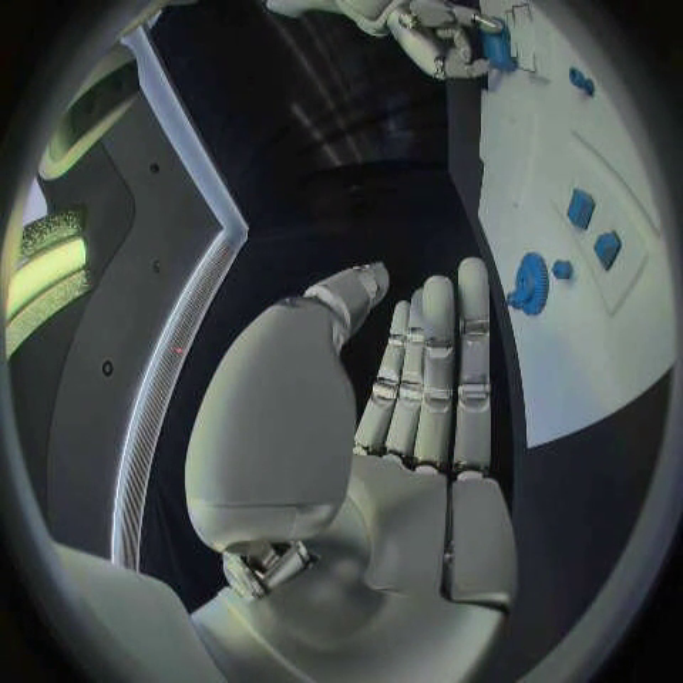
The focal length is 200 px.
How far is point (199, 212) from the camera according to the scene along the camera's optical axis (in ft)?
3.79

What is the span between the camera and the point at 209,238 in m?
1.25

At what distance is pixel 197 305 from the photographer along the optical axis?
45.35 inches

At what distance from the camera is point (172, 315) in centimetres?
100.3

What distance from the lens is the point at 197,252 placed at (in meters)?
1.17

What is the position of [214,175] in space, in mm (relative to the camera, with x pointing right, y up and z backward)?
(-1128, 1162, -1218)

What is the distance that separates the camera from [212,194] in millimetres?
1229

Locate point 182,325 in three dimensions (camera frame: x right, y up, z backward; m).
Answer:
(-1.111, 0.091, -1.059)

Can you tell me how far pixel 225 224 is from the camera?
1.35m

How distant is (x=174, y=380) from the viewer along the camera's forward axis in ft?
3.23

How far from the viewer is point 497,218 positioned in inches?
9.43

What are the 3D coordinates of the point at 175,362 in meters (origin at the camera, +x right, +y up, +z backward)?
(-1.127, -0.111, -1.001)
